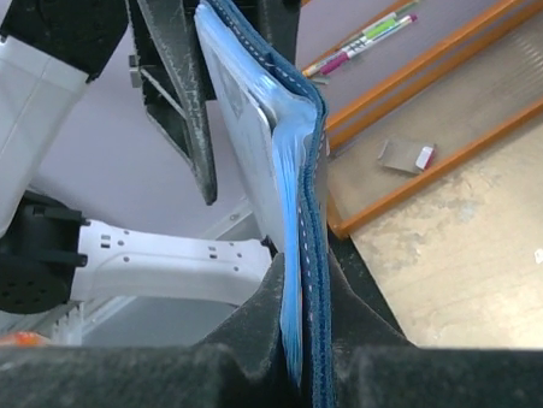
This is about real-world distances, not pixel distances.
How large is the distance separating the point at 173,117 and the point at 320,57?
1.577 ft

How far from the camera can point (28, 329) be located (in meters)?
1.091

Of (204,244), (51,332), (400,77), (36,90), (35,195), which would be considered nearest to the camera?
(36,90)

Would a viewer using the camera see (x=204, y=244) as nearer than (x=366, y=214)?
Yes

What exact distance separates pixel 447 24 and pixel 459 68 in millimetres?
86

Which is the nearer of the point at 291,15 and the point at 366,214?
the point at 291,15

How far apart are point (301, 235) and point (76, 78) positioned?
0.866ft

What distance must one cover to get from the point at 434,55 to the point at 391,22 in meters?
0.101

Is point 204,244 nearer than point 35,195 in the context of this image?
No

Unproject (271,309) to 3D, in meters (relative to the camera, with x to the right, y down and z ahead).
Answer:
(0.000, 0.022, 0.098)

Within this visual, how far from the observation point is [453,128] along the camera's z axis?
662 millimetres

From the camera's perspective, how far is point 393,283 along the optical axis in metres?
0.597

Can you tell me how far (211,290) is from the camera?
499 mm

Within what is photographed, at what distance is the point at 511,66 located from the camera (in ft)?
2.154

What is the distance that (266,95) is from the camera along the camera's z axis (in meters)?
0.121

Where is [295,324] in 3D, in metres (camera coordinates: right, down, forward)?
(0.004, 0.022, 0.086)

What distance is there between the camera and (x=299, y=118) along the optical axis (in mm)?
116

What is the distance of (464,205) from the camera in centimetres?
59.3

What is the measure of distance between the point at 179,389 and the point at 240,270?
470mm

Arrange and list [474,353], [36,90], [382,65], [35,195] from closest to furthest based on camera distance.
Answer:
[474,353]
[36,90]
[35,195]
[382,65]

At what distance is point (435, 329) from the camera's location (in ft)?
1.749

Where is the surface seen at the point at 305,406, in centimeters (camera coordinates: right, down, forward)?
(0.6, 3.3, 7.6)

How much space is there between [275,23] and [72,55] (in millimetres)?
157
